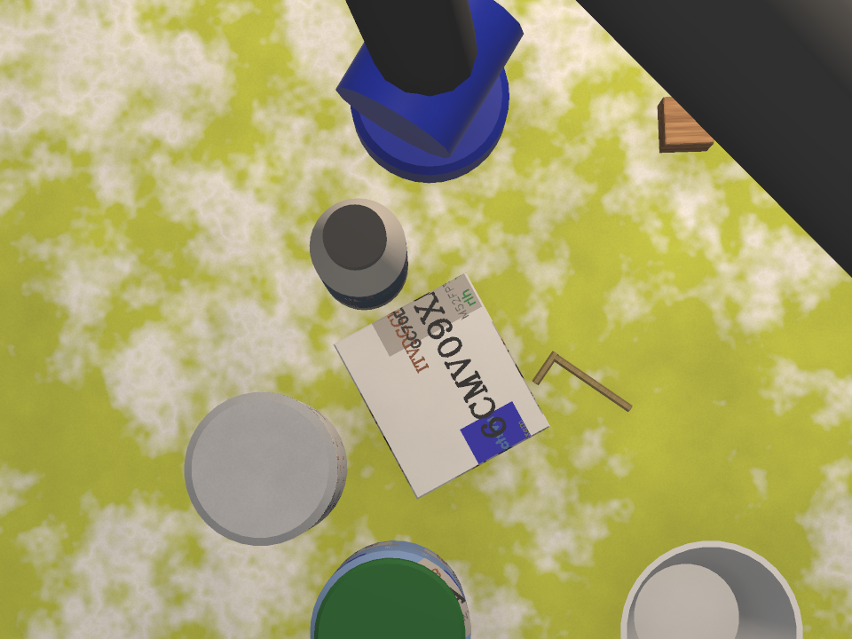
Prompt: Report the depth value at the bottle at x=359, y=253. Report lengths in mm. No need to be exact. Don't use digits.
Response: eight hundred twenty-four millimetres

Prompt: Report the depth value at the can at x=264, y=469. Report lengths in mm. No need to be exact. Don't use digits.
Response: eight hundred forty millimetres

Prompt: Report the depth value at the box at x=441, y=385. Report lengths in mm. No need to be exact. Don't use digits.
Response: nine hundred twenty-two millimetres

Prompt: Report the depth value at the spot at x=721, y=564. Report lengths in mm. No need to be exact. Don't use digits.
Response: nine hundred eleven millimetres

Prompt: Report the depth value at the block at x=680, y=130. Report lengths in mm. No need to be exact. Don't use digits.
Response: nine hundred thirty-seven millimetres

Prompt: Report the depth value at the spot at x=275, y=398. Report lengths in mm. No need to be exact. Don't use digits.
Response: eight hundred forty-four millimetres

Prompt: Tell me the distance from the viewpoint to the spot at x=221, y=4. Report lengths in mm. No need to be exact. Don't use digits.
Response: nine hundred sixty-nine millimetres

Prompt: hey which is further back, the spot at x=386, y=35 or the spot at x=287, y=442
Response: the spot at x=287, y=442

